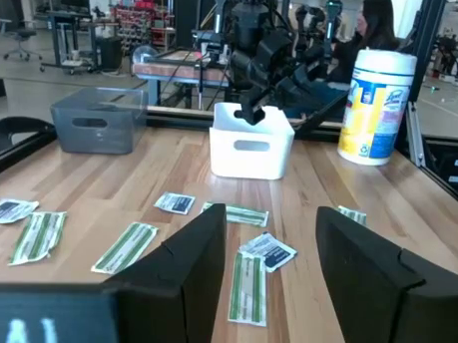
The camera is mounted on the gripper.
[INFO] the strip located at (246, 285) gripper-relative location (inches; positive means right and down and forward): -0.5, 6.5, 6.5
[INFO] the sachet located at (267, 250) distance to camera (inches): 14.7
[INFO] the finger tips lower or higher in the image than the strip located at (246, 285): higher
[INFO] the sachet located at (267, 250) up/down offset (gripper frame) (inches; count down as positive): 6.4
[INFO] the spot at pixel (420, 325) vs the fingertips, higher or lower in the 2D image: lower
